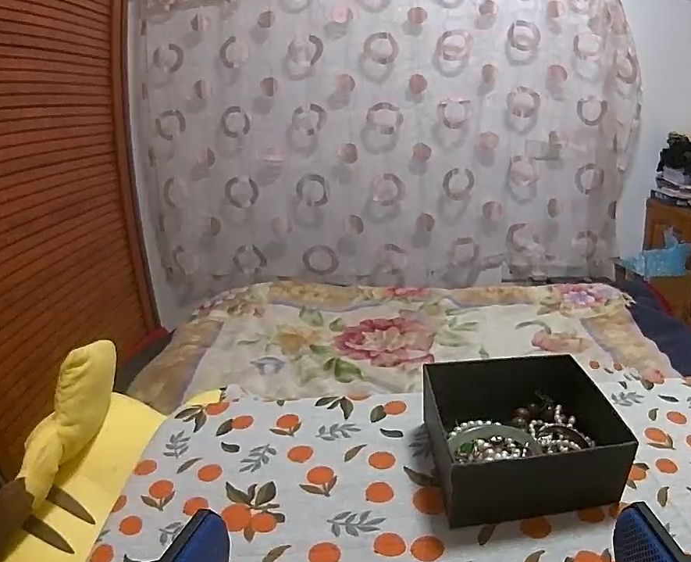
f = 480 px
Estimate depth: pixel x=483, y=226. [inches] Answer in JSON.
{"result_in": 84.9}
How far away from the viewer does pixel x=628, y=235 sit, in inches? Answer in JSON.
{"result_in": 84.1}
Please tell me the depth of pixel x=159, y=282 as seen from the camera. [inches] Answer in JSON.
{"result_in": 90.8}
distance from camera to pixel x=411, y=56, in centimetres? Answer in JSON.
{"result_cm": 195.8}
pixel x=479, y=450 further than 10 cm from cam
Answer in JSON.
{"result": true}
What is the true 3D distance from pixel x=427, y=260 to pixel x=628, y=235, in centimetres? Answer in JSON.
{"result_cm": 105.3}
